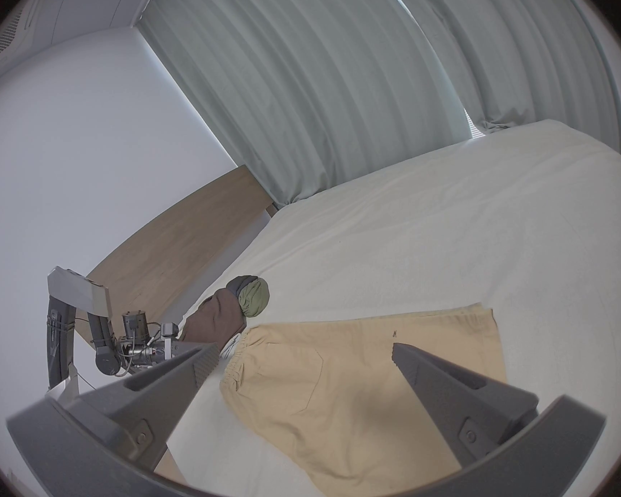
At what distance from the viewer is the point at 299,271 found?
0.59 metres

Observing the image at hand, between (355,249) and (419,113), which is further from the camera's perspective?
(419,113)

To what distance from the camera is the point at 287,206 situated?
4.861 ft

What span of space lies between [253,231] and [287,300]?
37.58 inches

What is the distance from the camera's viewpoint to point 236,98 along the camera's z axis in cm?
103.8

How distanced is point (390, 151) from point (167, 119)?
1.54m

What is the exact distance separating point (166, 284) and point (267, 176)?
1.04 meters

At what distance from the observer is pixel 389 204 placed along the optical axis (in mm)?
630

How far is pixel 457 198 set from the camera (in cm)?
44.1

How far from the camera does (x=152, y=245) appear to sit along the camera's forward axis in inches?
30.92

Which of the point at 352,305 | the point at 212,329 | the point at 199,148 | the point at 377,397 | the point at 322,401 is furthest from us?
the point at 199,148

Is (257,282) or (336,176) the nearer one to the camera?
(257,282)

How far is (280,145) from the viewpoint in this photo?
1.20 meters

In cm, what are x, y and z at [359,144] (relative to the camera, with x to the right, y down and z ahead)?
(30.1, -62.8, 103.8)

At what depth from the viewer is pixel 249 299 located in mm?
551

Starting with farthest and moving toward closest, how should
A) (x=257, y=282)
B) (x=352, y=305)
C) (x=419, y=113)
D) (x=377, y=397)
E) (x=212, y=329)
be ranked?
1. (x=419, y=113)
2. (x=257, y=282)
3. (x=212, y=329)
4. (x=352, y=305)
5. (x=377, y=397)

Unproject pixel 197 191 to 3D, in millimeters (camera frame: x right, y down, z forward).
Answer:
(-714, -367, 1051)

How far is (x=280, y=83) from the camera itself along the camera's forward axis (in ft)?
2.98

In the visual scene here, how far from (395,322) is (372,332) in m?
0.04

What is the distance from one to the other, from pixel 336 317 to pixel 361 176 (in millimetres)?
986

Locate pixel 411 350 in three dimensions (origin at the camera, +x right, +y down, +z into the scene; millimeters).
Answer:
(49, 48, 76)

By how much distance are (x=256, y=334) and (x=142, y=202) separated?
40.63 inches

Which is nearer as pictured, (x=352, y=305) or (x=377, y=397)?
(x=377, y=397)
